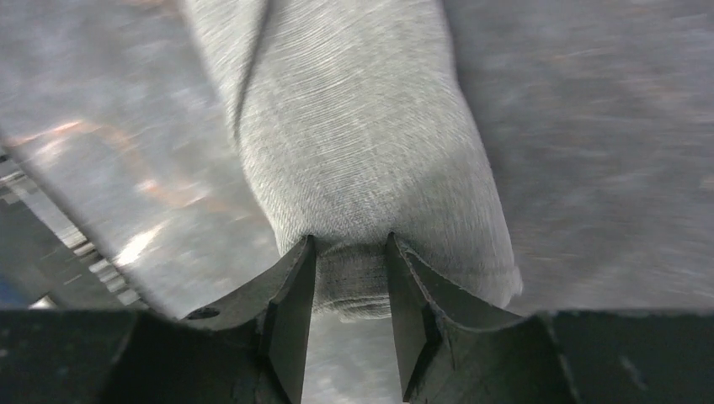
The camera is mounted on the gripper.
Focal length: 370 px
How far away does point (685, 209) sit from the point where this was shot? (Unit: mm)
Somewhere near 138 millimeters.

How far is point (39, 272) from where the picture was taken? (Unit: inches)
About 7.5 inches.

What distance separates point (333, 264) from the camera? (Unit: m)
The depth is 0.151 meters.

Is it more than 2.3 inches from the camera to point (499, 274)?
yep

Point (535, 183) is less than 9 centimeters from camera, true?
nope

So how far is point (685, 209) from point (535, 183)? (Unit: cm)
It comes to 5.6 centimeters.

